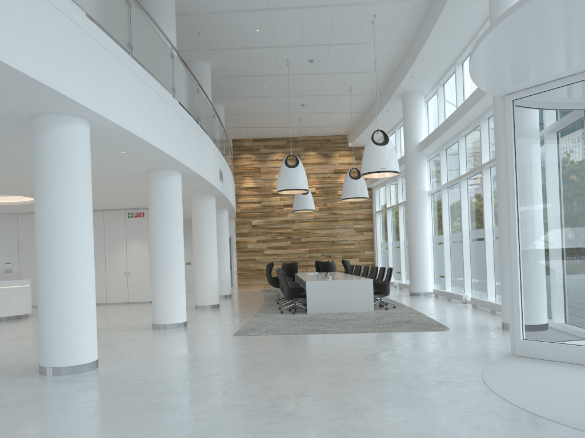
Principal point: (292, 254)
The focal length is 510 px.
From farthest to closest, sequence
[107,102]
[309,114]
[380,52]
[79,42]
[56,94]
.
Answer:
1. [309,114]
2. [380,52]
3. [107,102]
4. [79,42]
5. [56,94]

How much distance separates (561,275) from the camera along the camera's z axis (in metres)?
5.61

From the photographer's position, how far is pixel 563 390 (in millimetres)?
4485

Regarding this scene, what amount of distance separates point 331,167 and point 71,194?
17433mm

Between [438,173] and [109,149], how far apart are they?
1027cm

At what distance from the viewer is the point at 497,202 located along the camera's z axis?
8224 millimetres

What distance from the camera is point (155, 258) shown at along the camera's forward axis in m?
9.79

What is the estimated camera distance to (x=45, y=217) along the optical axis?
5960 mm

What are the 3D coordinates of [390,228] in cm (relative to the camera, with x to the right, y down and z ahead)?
(402, -103, 2076)

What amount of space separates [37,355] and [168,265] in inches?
118

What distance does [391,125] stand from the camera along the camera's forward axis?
19.2 metres

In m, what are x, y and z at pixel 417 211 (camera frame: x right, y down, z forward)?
(3.75, -1.28, 15.15)

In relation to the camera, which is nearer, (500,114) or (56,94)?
(56,94)

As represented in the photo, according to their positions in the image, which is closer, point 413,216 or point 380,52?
point 380,52

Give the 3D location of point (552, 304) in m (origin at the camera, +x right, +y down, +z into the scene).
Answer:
(2.93, 0.57, 5.70)

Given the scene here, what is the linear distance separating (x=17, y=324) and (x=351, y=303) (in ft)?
25.1

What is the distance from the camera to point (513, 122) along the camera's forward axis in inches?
237

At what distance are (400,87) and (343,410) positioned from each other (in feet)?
41.3

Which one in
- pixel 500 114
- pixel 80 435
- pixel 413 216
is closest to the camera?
pixel 80 435

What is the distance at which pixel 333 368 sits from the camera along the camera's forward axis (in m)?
5.78

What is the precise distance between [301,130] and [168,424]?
18862mm

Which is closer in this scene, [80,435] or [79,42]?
[80,435]

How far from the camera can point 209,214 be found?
1368 centimetres
